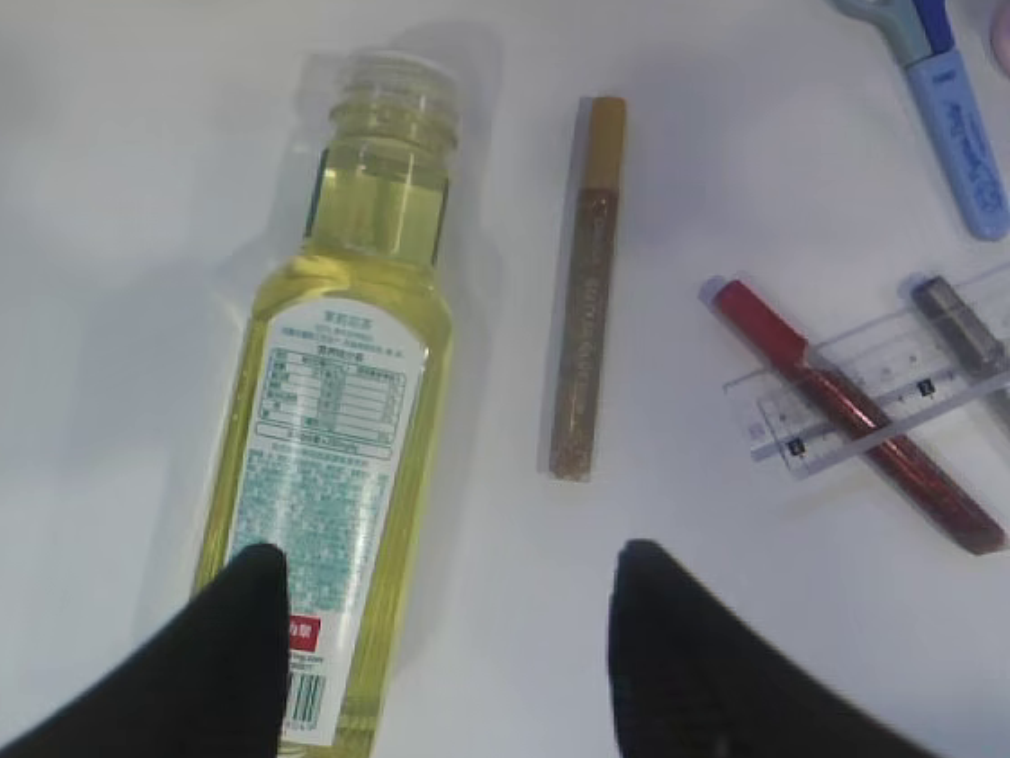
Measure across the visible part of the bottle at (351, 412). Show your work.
True size ≈ 5.8 cm
Endpoints: (233, 389), (436, 429)
Apparent size = √((436 − 233)² + (429 − 389)²) = 207 px
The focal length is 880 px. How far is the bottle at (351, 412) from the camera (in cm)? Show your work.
Distance = focal length × true size ÷ apparent size = 880 × 5.8 ÷ 207 = 24.7 cm
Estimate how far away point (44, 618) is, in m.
0.294
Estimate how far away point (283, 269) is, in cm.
25.7
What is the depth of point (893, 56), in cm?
32.1
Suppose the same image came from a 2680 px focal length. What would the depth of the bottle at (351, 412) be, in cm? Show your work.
Distance = focal length × true size ÷ apparent size = 2680 × 5.8 ÷ 207 = 75.1 cm
